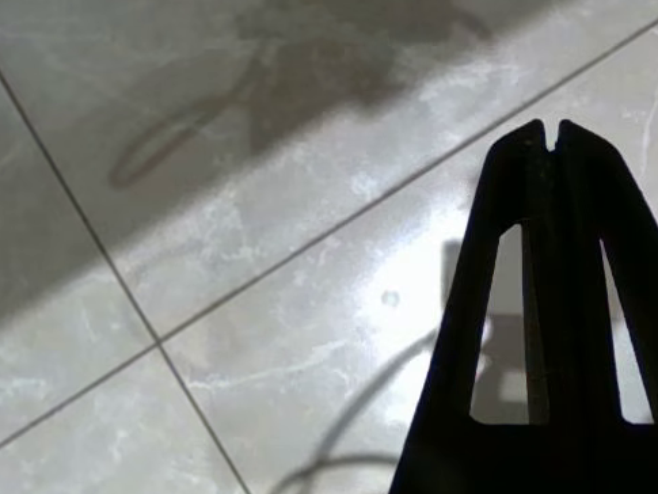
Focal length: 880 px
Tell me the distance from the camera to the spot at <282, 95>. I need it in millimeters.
That's 696 mm.
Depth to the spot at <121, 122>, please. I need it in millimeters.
The spot at <121, 122> sits about 718 mm away.
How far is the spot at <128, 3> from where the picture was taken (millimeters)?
The camera is 724 mm from the spot at <128, 3>.
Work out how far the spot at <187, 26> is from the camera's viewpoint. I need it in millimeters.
It's roughly 713 mm from the lens.
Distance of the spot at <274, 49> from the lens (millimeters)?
Depth: 700 mm.
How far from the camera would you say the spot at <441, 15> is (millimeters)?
Looks like 678 mm.
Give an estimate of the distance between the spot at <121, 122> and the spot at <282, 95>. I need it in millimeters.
It comes to 128 mm.
